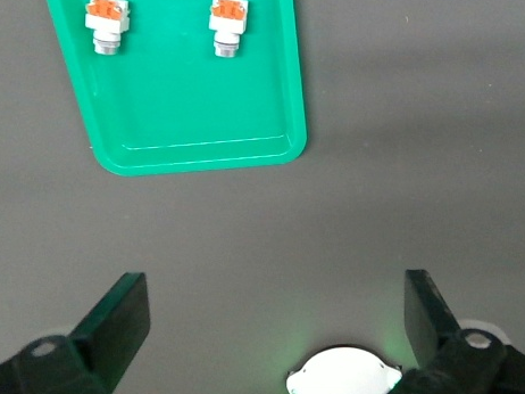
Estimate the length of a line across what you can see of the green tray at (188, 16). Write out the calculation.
Actual size ≈ 26.3 cm
Edge pixels: (56, 30), (293, 5)
Size in the image = √((293 - 56)² + (30 - 5)²) = 238 px
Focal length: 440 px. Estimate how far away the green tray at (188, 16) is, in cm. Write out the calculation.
Distance from the camera = focal length · actual size / size in the image = 440 · 26.3 / 238 = 48.6 cm
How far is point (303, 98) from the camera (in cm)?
54.0
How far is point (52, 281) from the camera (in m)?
0.66
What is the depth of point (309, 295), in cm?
65.7
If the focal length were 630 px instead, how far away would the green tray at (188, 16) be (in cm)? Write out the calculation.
Distance from the camera = focal length · actual size / size in the image = 630 · 26.3 / 238 = 69.6 cm
